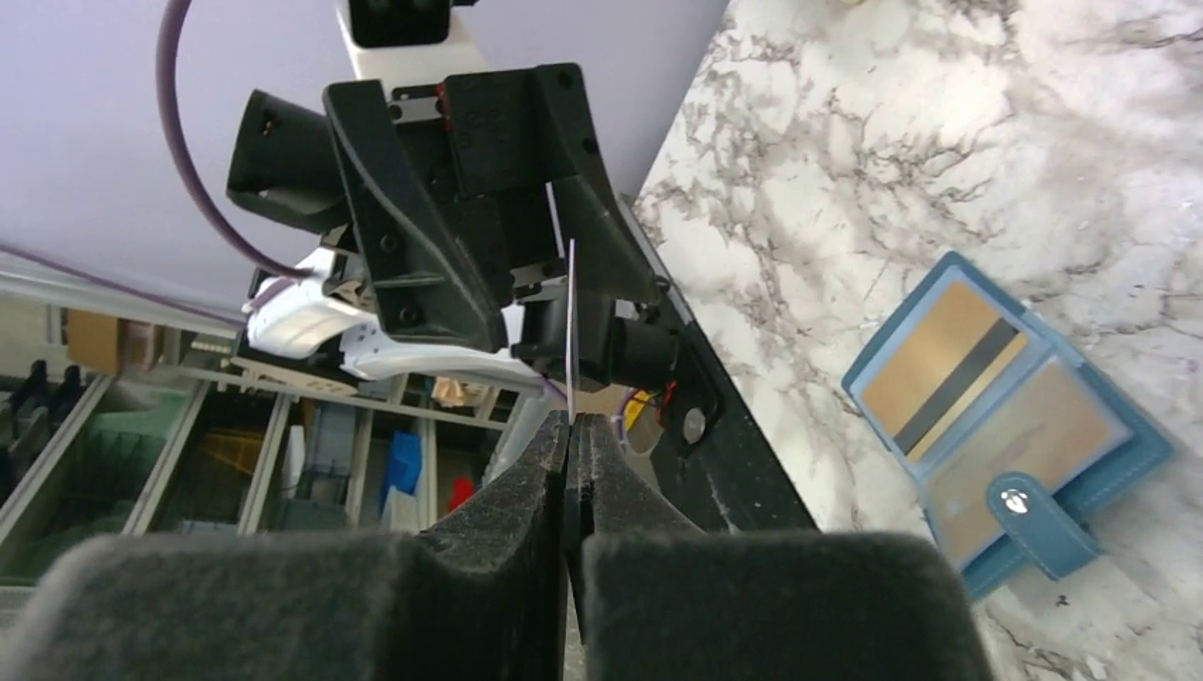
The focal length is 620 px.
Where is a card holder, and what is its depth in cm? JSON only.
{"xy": [975, 389], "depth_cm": 29.8}
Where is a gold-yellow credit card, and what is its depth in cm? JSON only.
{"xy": [962, 344], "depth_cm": 30.8}
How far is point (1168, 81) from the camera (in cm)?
26.1
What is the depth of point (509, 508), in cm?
8.5
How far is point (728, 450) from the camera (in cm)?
48.8
